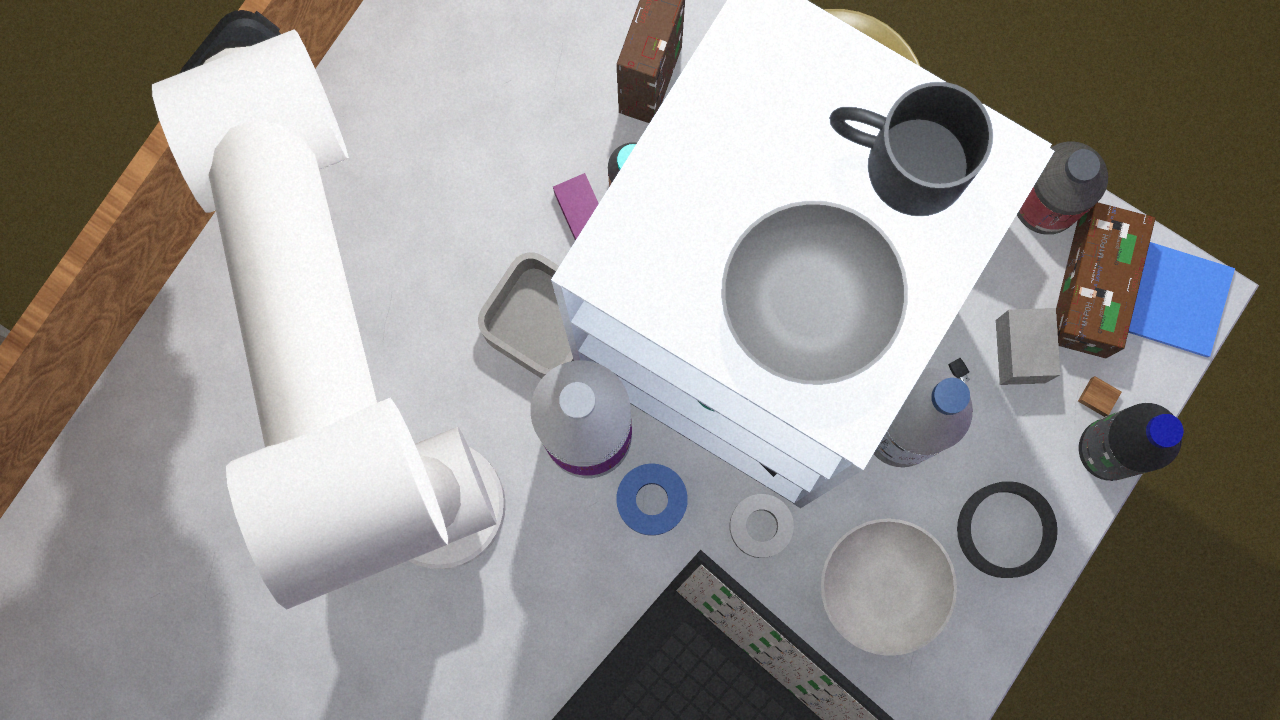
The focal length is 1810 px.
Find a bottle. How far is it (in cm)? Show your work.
Location: (583, 418)
Endpoints: (542, 443), (627, 393)
Apparent size = sqrt((627 - 542)^2 + (443 - 393)^2) = 99 px
True size: about 8.6 cm
Distance = focal length * true size / apparent size = 1810 * 8.6 / 99 = 157.2 cm
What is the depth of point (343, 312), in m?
1.153
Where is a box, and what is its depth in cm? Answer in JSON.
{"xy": [649, 57], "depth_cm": 169.7}
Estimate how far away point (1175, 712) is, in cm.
263.7
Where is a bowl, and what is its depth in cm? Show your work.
Location: (888, 587)
Endpoints: (889, 519), (889, 655)
Apparent size = 655 - 519 = 136 px
True size: about 13.3 cm
Distance = focal length * true size / apparent size = 1810 * 13.3 / 136 = 177.0 cm
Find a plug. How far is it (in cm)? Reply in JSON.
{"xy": [959, 370], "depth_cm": 182.2}
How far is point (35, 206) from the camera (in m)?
2.740
